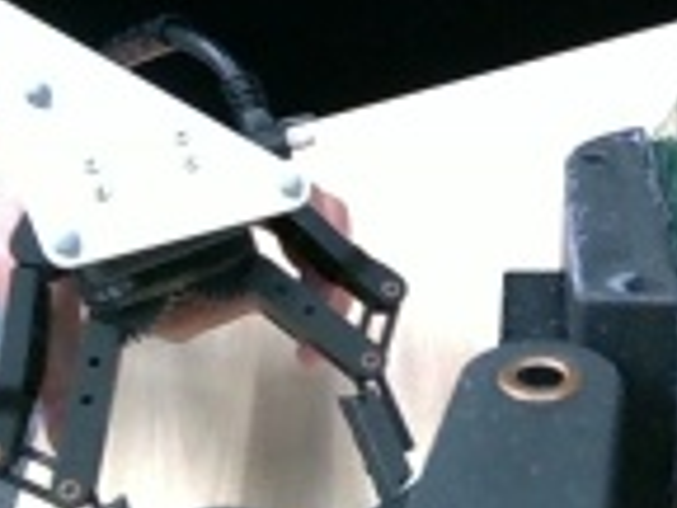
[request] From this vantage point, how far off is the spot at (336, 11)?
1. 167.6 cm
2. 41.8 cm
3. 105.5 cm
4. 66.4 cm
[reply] 3. 105.5 cm
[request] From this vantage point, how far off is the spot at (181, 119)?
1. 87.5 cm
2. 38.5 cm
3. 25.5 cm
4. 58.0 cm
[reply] 3. 25.5 cm
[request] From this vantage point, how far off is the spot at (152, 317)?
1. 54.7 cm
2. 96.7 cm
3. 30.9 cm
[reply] 3. 30.9 cm
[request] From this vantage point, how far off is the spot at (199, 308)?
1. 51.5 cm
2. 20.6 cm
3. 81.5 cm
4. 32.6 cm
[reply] 4. 32.6 cm
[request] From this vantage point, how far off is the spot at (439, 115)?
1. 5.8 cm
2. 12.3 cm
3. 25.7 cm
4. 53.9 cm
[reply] 4. 53.9 cm
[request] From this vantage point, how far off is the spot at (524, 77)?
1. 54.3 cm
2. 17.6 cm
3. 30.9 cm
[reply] 1. 54.3 cm
